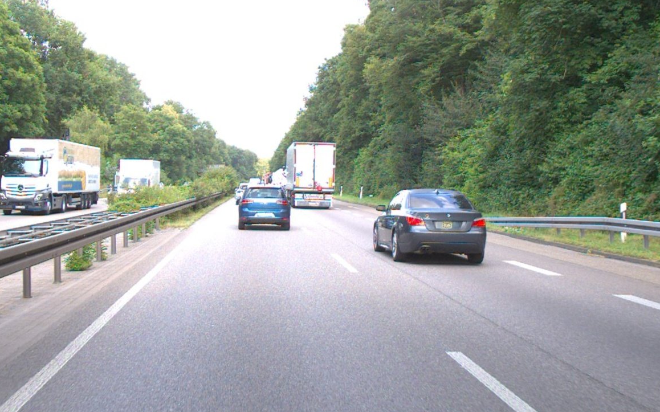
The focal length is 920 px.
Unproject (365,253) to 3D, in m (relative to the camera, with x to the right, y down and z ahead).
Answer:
(0.78, 1.02, 20.67)

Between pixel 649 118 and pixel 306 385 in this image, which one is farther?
pixel 649 118

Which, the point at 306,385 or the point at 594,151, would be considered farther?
the point at 594,151

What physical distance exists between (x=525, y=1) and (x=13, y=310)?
28.6m

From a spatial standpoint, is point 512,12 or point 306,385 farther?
point 512,12

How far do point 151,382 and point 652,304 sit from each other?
8157 mm

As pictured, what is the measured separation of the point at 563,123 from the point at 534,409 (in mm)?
31133

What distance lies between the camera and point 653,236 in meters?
24.9

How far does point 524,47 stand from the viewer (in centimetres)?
3668

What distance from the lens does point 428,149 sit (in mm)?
56358

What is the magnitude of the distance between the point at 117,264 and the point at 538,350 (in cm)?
1022

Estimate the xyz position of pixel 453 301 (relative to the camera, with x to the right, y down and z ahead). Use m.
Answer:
(1.64, 1.21, 12.47)

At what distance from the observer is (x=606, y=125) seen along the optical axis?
32881 millimetres

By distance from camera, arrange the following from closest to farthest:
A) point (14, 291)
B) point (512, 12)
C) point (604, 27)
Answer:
point (14, 291) < point (604, 27) < point (512, 12)

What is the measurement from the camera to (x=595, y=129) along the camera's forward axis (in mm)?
32042

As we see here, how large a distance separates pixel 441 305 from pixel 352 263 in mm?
6255

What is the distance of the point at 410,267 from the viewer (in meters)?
17.5

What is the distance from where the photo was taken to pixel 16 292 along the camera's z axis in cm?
1337

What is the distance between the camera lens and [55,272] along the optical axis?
16262 mm

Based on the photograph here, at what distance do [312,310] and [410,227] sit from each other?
6.62m

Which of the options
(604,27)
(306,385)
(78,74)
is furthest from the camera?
(78,74)

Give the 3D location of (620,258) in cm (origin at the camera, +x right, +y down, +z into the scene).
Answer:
(647, 111, 2112)

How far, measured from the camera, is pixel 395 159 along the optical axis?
7018 centimetres
